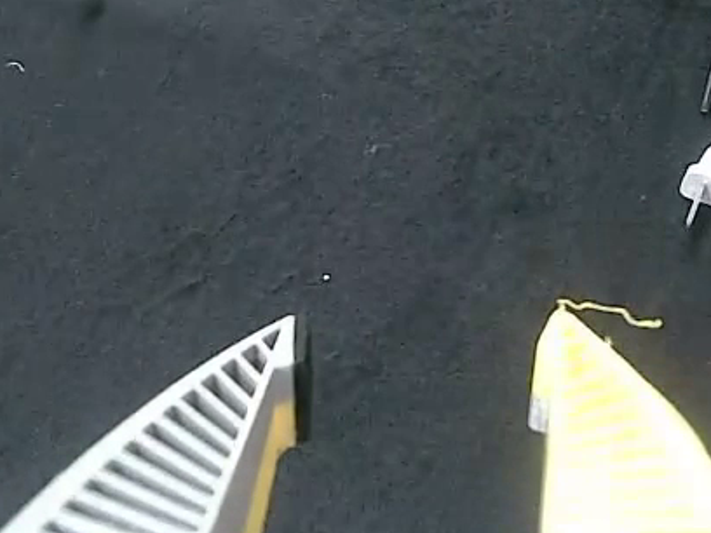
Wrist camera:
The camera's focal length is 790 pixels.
point [286, 86] observed depth: 0.294 m
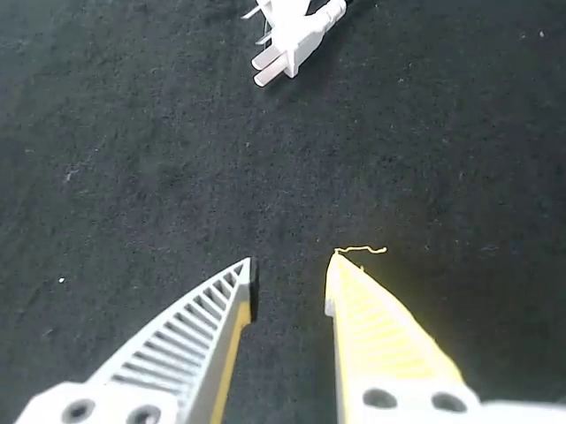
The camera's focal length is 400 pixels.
point [419, 197] observed depth: 0.157 m
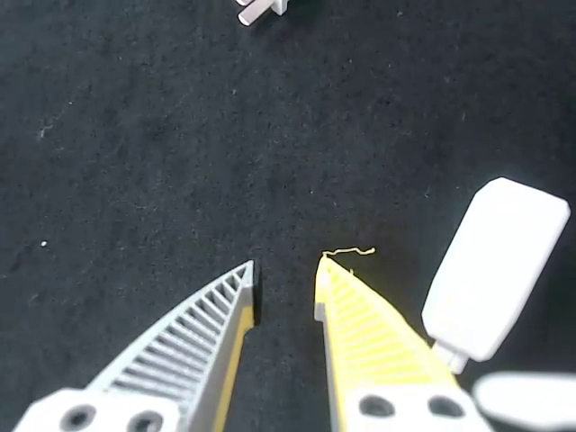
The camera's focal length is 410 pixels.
point [61, 125] observed depth: 0.182 m
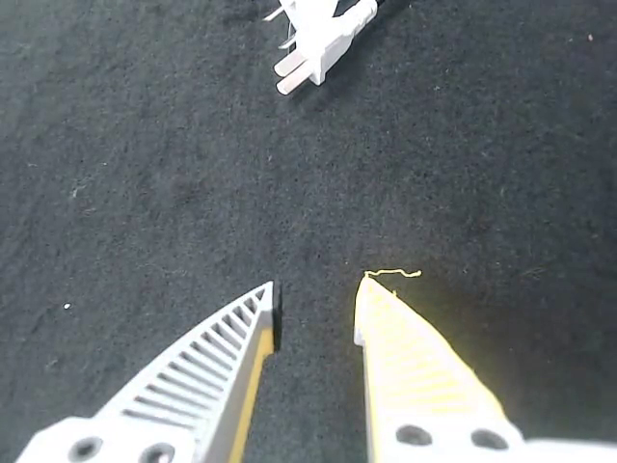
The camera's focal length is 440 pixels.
point [33, 156] observed depth: 0.206 m
